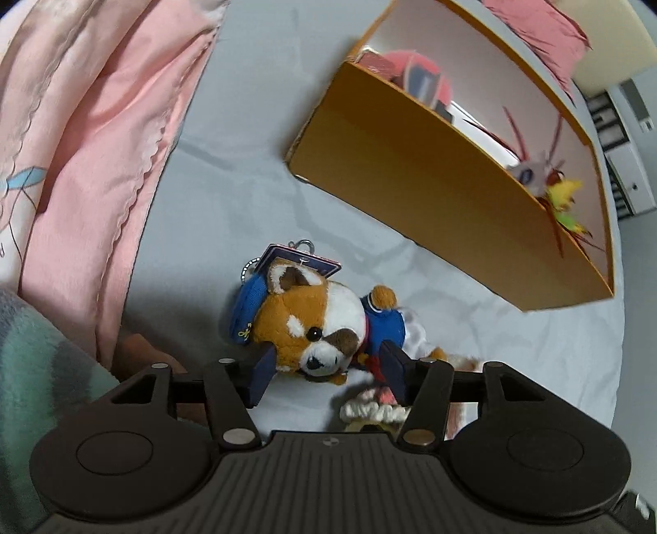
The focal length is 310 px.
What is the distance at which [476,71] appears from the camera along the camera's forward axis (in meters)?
0.25

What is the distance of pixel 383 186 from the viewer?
186 mm

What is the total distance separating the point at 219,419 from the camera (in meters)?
0.07

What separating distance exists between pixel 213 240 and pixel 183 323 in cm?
5.5

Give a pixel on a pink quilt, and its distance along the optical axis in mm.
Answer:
(103,123), 136 mm

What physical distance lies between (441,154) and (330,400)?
0.17 meters

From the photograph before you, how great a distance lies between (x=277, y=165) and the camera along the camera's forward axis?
0.21 metres

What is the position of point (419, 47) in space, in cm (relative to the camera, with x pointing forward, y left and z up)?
(24.9, -9.5, 23.9)

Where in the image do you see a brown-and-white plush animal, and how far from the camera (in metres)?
(312,325), 0.140 metres

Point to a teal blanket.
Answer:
(33, 370)

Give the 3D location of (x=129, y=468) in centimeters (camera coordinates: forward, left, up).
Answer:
(4.3, 4.1, -4.0)

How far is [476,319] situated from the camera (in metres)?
0.26

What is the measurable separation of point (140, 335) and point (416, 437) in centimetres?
16.5

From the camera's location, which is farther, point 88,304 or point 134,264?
point 134,264

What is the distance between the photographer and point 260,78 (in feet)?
0.70

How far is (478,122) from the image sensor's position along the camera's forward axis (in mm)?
309

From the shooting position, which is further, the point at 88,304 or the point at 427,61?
the point at 427,61

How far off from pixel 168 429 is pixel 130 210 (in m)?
0.14

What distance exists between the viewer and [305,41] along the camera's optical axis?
23.9 centimetres

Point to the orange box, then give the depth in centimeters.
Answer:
[431, 177], 16.1 centimeters

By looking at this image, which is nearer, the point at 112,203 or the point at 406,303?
the point at 112,203
